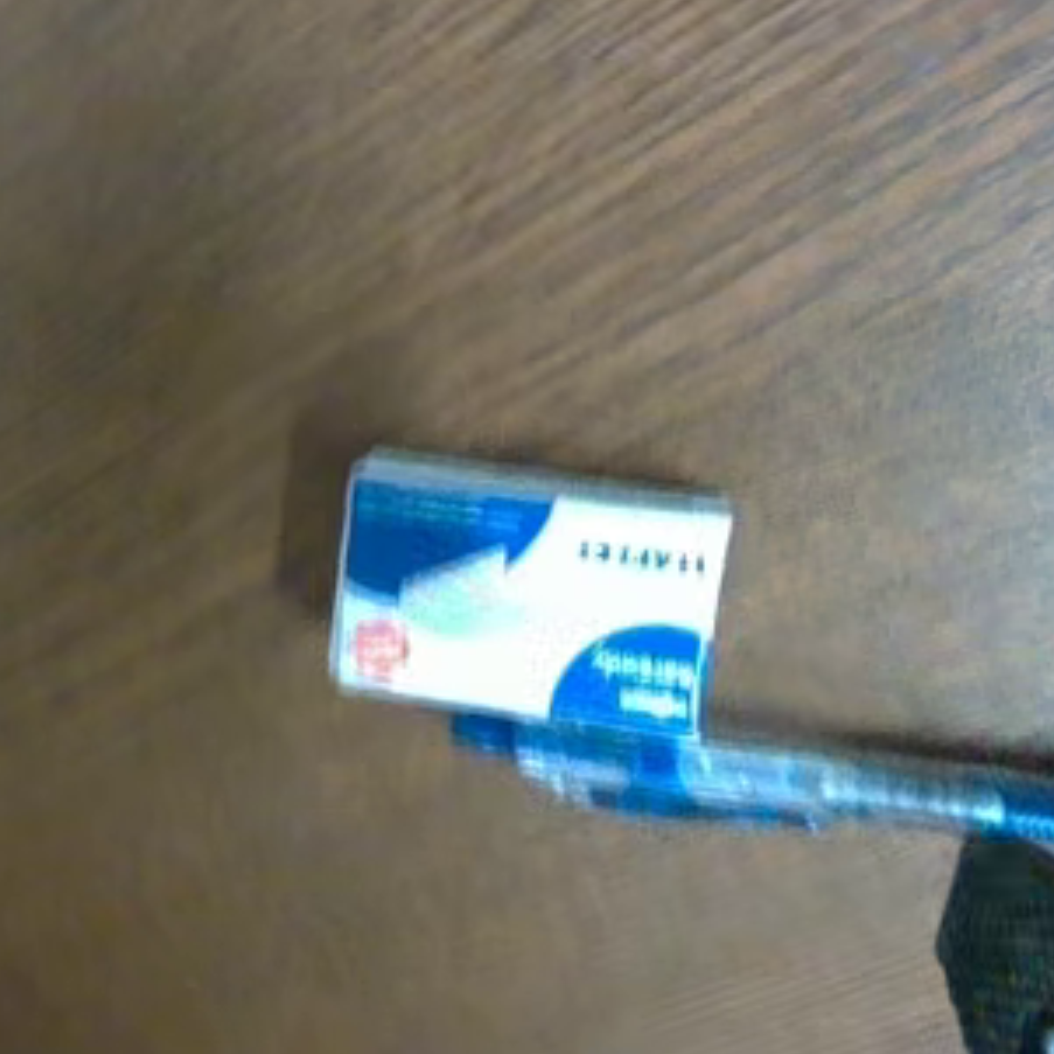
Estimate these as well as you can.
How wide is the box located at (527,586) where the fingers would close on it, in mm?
34 mm
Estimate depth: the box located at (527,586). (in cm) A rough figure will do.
15 cm
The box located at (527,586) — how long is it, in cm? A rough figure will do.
5 cm
